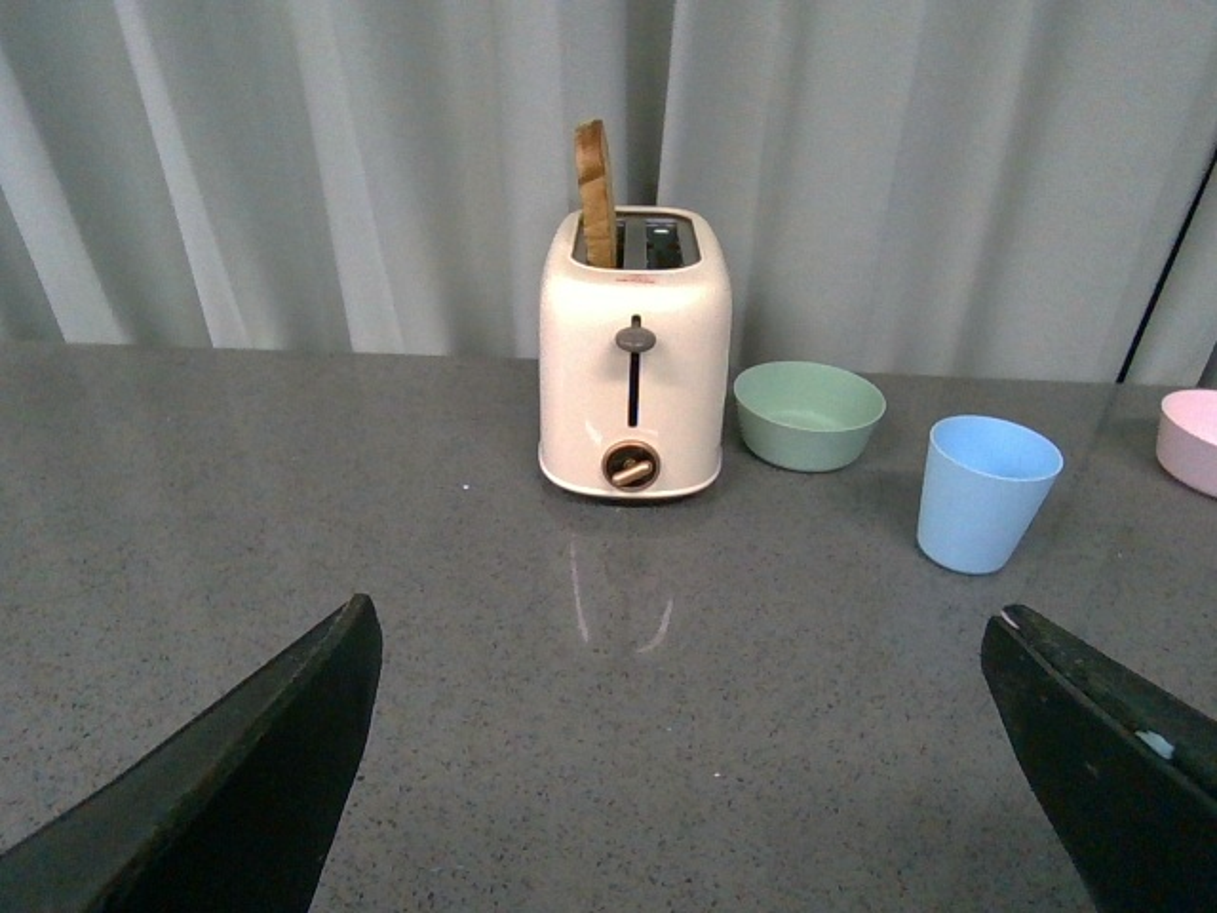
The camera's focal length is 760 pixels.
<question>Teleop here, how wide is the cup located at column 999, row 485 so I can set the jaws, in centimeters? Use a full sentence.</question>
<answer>Measured across, the cup located at column 999, row 485 comes to 6.9 centimeters.</answer>
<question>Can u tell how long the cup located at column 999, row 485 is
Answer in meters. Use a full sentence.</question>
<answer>Tip to tip, the cup located at column 999, row 485 measures about 0.105 meters.</answer>
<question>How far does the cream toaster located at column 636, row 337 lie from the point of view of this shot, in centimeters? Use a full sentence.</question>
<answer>Relative to the camera, the cream toaster located at column 636, row 337 sits at a depth of 45.2 centimeters.</answer>
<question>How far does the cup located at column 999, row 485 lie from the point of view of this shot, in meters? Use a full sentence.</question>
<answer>The cup located at column 999, row 485 appears at a camera distance of 0.448 meters.</answer>
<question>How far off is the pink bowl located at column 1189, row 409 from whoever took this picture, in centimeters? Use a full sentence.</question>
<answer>The pink bowl located at column 1189, row 409 has a depth from the camera of 63.2 centimeters.</answer>
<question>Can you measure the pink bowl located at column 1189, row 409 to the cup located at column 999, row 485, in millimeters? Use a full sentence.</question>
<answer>In the real scene, the pink bowl located at column 1189, row 409 and the cup located at column 999, row 485 are separated by 321 millimeters, point to point.</answer>
